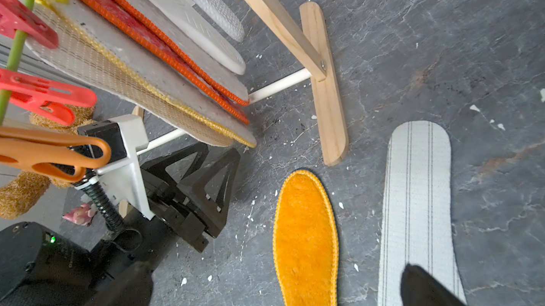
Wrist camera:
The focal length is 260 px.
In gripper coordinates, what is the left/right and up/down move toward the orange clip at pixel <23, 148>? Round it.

Left: 5 inches / up: 1 inch

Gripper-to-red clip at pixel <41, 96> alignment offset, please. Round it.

Left: 5 inches / up: 2 inches

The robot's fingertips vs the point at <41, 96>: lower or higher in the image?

Lower

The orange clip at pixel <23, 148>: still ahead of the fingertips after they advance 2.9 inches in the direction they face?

Nope

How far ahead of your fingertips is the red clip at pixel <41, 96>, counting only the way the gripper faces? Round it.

3 inches

